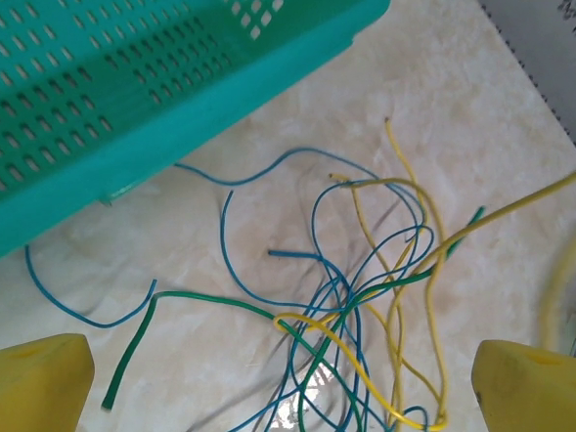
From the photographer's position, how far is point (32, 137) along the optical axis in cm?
20.1

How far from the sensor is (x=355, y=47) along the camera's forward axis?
0.343m

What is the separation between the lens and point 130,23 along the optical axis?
0.242 meters

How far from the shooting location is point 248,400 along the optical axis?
0.730ft

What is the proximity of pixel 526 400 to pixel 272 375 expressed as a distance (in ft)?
0.581

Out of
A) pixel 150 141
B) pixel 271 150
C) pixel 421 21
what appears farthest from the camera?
pixel 421 21

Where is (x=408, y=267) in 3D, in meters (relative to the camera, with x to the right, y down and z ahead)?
(0.093, 0.040, 0.300)

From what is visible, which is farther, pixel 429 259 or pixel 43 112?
pixel 429 259

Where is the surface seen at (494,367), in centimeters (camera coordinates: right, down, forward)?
(4.7, 3.5, 8.8)

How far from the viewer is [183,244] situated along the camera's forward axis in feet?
0.746

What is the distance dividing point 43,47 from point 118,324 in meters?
0.161

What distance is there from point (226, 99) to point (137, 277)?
0.390 feet

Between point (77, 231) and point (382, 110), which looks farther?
point (382, 110)

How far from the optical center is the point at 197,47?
0.855 ft

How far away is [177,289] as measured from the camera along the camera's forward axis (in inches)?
8.64

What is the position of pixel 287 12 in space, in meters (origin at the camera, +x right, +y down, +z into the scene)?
(-0.001, -0.129, 0.243)

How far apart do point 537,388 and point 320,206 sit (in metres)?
0.213

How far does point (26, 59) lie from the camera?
0.207 m

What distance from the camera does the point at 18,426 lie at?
0.069m

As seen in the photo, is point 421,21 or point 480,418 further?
point 421,21

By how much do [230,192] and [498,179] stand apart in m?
0.292

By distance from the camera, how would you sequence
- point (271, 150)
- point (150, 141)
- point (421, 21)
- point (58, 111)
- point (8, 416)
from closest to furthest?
point (8, 416) → point (150, 141) → point (58, 111) → point (271, 150) → point (421, 21)

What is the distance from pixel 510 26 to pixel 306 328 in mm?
525
